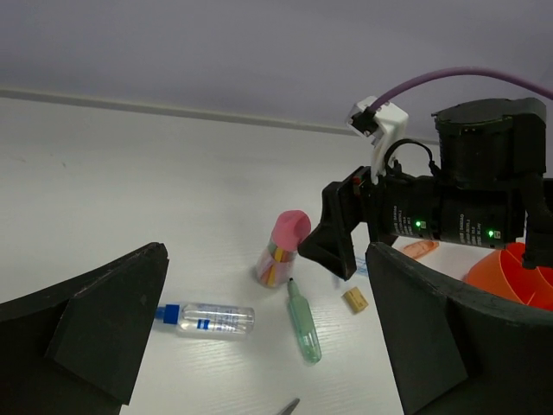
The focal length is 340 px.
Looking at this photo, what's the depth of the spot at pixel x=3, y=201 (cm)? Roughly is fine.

42 cm.

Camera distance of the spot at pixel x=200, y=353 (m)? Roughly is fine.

0.39 m.

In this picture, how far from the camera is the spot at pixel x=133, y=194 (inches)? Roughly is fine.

19 in.

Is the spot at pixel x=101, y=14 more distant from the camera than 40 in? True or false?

False.

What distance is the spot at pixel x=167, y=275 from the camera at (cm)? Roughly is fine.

43 cm.

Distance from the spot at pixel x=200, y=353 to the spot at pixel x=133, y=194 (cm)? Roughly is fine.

25 cm.

